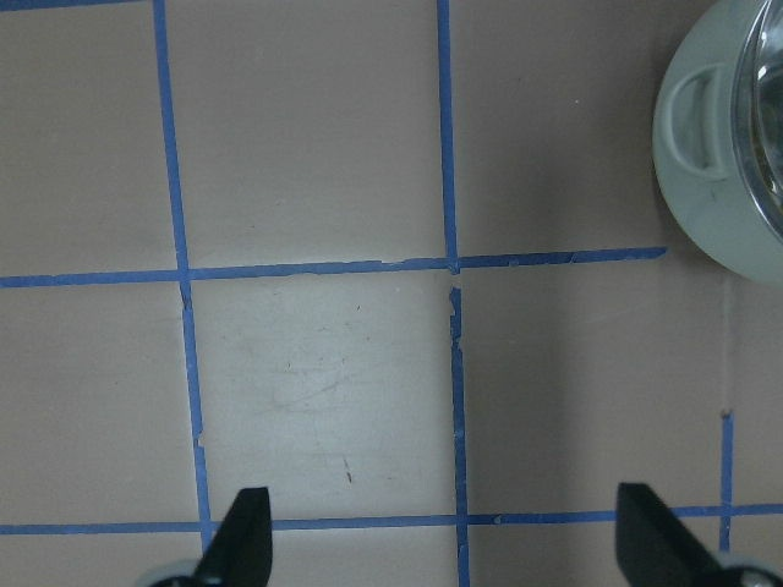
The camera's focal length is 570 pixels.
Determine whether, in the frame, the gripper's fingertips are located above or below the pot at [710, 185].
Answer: Below.
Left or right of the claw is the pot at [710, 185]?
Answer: right
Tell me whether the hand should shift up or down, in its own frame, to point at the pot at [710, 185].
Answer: Up.
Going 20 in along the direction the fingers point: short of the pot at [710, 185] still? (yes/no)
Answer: No.
